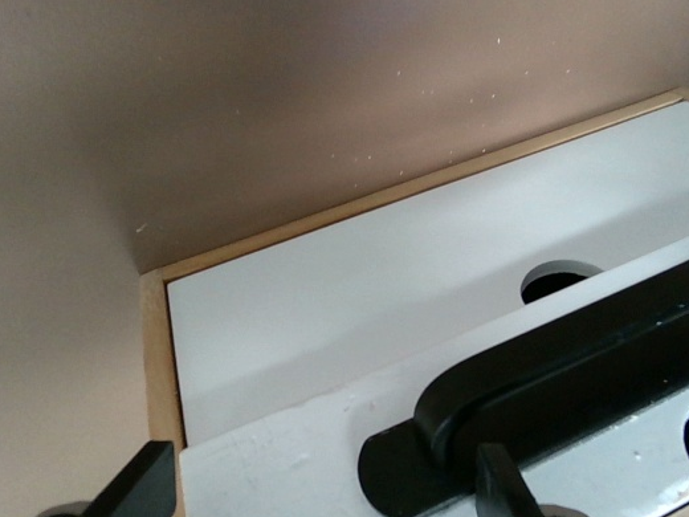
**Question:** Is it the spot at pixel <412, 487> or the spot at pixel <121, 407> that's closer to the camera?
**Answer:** the spot at pixel <412, 487>

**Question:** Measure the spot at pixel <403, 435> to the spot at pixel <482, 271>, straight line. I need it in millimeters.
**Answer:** approx. 108 mm

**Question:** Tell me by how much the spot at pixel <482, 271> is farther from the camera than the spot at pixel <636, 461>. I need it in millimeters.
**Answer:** approx. 89 mm

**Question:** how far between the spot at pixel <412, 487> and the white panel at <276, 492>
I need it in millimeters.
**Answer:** approx. 47 mm

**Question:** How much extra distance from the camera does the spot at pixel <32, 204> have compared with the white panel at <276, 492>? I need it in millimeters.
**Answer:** approx. 47 mm

